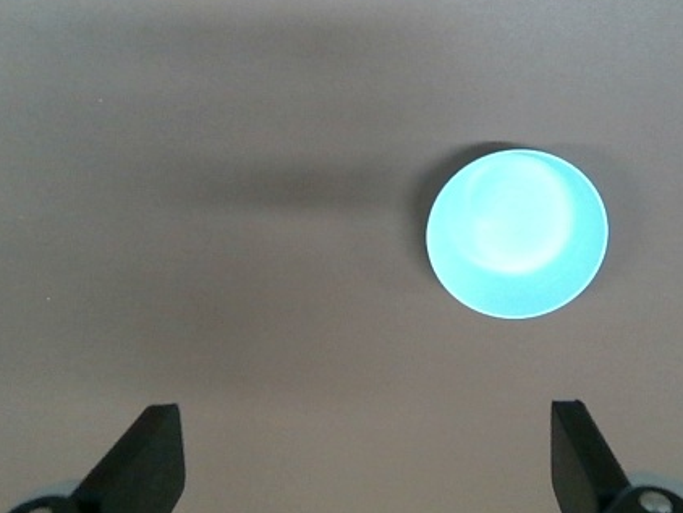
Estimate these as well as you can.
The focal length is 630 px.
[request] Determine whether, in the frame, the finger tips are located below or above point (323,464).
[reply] Above.
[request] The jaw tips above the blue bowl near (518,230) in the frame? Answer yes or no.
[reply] No.
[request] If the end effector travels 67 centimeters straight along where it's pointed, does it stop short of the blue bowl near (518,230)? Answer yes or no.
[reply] No.
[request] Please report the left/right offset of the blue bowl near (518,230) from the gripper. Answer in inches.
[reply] right by 3.7
